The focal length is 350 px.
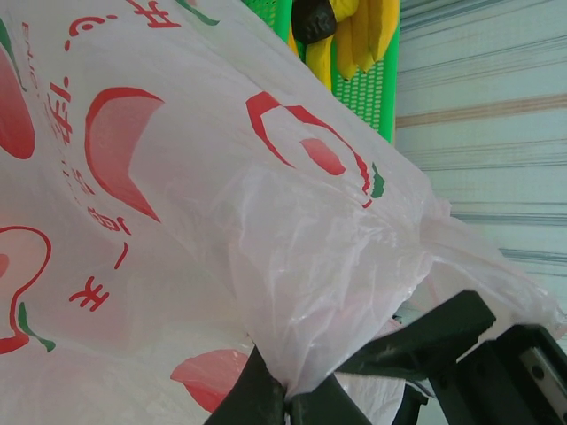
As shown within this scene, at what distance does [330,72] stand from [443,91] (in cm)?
37.3

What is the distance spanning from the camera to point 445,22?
0.762m

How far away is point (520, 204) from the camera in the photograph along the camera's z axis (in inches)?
27.17

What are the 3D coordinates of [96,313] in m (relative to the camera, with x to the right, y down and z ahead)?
(-0.082, 0.046, 0.152)

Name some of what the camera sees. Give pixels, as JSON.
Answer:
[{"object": "plastic bag", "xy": [213, 229]}]

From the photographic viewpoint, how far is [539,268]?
67.3 centimetres

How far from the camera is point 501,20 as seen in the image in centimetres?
69.8

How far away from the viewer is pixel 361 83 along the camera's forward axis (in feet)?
1.724

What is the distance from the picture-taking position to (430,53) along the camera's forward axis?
0.785 meters

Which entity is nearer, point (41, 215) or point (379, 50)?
point (41, 215)

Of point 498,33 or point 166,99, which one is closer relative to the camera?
point 166,99

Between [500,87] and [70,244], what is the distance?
822mm

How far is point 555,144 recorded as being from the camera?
65.3 cm

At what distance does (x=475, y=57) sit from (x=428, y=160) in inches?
9.17

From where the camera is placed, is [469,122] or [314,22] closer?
[314,22]

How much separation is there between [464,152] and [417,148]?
0.102 m

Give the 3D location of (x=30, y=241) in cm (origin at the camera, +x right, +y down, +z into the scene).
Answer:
(-11.3, 1.4, 15.5)

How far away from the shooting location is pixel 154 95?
0.320ft
